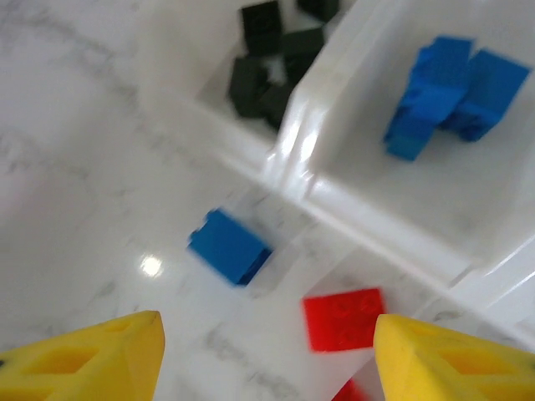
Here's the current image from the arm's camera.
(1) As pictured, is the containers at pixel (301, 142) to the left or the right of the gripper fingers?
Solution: right
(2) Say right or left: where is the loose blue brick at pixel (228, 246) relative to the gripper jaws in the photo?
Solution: left
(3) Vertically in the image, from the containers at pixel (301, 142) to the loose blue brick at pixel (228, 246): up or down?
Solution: down
